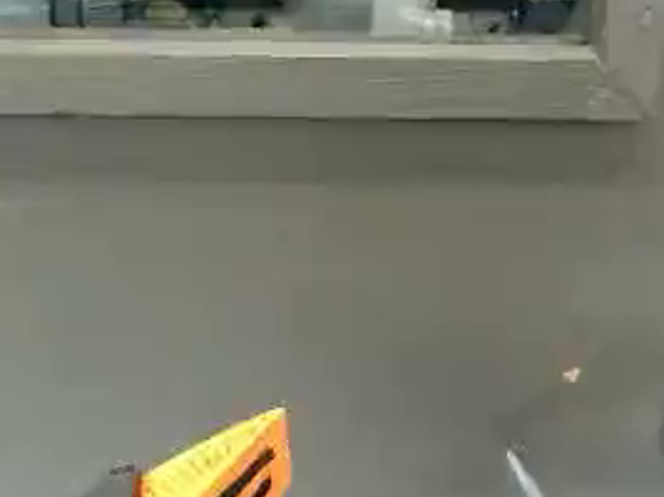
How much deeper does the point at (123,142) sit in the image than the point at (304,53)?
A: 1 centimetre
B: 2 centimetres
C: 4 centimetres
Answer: C
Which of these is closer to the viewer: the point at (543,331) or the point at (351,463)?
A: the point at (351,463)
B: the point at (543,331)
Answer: B
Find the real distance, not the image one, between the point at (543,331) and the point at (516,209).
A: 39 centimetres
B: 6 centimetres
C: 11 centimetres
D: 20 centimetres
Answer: B
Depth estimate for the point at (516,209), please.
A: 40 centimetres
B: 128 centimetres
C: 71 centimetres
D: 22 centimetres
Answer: D
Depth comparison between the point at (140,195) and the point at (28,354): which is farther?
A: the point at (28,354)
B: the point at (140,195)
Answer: A
